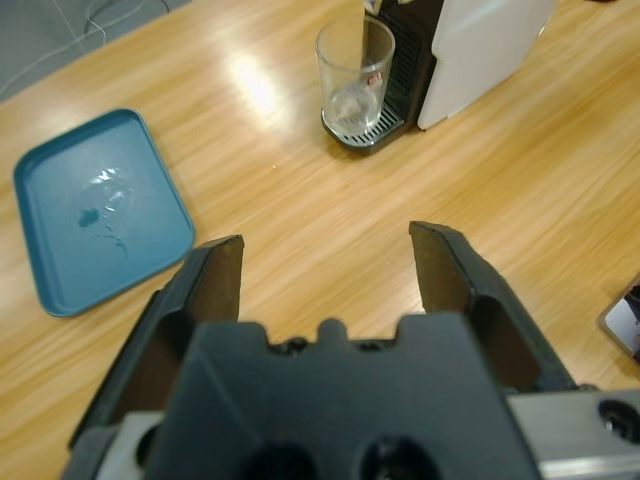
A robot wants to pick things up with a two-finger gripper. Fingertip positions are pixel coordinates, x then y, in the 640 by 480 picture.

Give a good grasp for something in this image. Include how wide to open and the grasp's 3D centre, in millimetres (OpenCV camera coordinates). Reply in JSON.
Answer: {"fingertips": [[20, 241], [42, 231]], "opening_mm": 28, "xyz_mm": [-335, -26, 330]}

